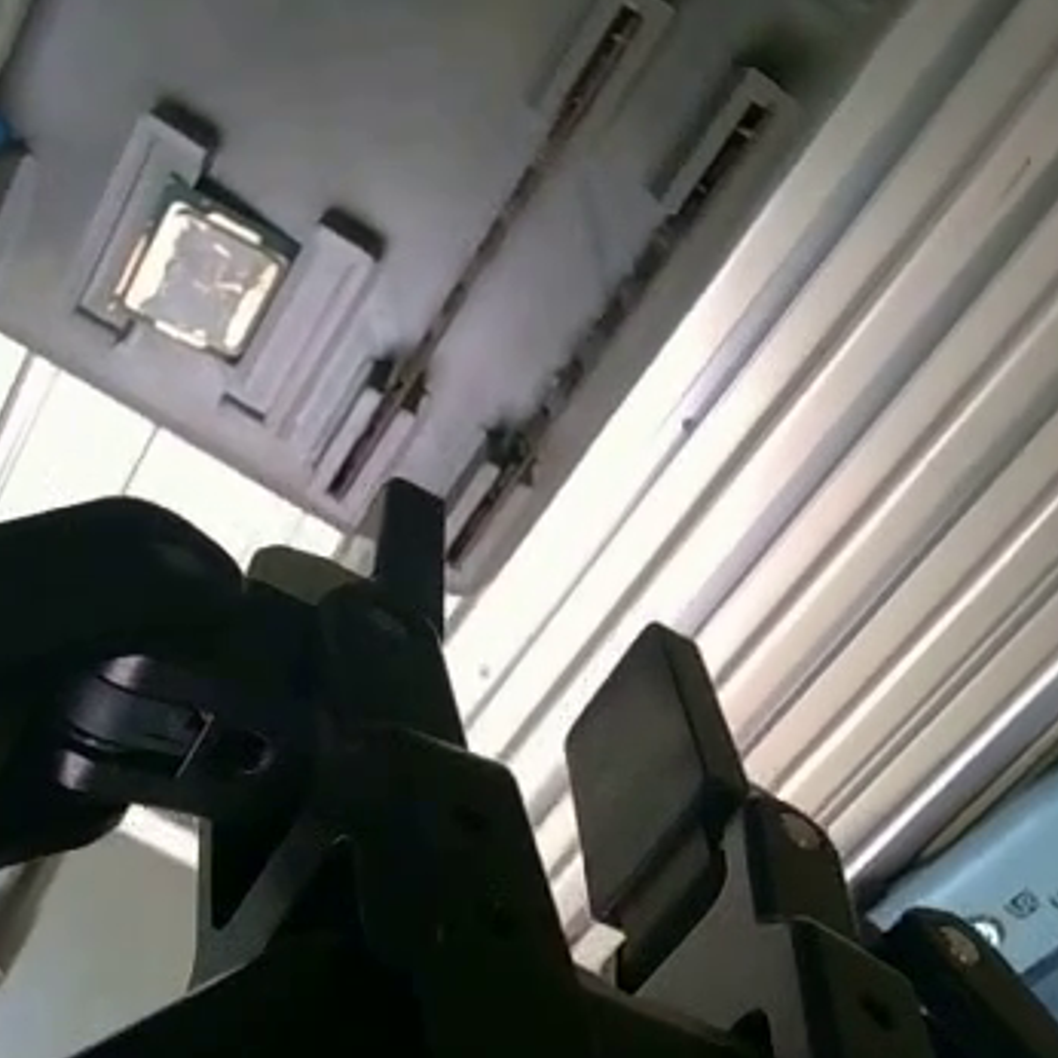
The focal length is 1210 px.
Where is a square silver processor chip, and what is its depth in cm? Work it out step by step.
Position in the image: (203, 273)
Edges: (140, 241), (262, 310)
Apparent size = sqrt((262 - 140)**2 + (310 - 241)**2) = 140 px
Physical size ~ 3.4 cm
Distance = focal length * physical size / apparent size = 1210 * 3.4 / 140 = 29.4 cm
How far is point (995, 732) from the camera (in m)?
0.379
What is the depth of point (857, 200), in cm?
30.6
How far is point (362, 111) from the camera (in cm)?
29.2
